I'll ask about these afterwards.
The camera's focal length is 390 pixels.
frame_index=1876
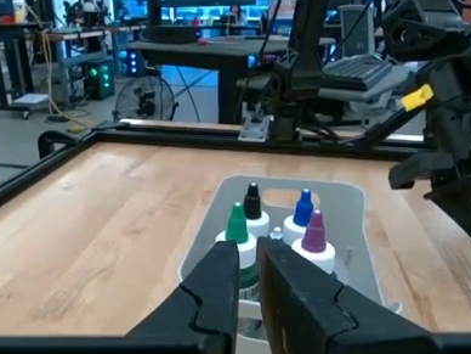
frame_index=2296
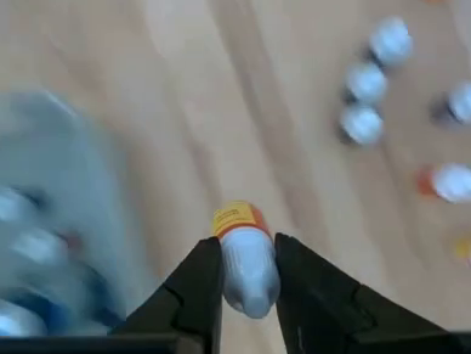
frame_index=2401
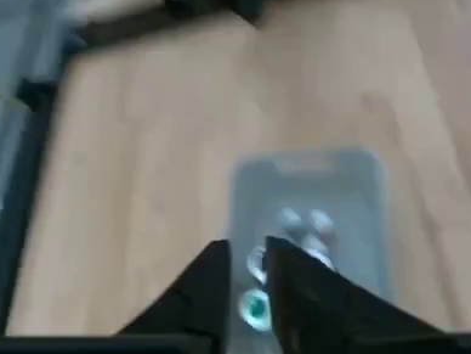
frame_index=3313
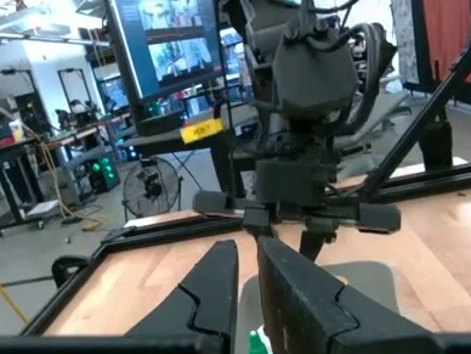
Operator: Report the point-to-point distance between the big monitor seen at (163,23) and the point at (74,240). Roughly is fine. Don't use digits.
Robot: Two thousand six hundred thirty-six millimetres.
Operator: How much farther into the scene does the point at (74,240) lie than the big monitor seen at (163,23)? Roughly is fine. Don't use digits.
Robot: Two thousand sixty-eight millimetres.
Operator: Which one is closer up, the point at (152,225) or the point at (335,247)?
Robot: The point at (335,247).
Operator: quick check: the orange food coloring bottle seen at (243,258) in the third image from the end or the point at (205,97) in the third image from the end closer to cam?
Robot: The orange food coloring bottle seen at (243,258) in the third image from the end.
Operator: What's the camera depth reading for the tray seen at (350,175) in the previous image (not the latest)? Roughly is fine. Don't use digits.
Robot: Four hundred thirty-six millimetres.
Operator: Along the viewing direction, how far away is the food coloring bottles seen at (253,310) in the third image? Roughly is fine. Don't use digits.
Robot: Two hundred ninety-eight millimetres.
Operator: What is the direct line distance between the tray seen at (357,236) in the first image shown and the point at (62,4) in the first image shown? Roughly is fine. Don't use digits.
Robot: Four thousand seven hundred ninety-three millimetres.
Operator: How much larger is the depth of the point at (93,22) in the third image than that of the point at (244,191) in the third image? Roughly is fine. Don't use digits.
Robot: Two hundred four millimetres.
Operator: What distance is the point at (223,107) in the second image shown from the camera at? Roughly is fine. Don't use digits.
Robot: Two hundred fifty-six millimetres.
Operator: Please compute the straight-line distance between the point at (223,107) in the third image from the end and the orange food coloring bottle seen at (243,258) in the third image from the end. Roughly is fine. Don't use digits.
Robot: One hundred seventy-five millimetres.
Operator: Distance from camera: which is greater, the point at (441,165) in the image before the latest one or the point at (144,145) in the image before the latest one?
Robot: The point at (144,145) in the image before the latest one.
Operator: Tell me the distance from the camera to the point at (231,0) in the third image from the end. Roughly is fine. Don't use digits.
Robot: Two hundred fifty-five millimetres.
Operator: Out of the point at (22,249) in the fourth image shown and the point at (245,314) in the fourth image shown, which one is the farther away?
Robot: The point at (22,249) in the fourth image shown.
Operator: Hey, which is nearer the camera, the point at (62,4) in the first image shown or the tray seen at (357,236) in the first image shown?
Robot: The tray seen at (357,236) in the first image shown.
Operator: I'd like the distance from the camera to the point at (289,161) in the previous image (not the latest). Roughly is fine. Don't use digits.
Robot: Four hundred sixty-three millimetres.
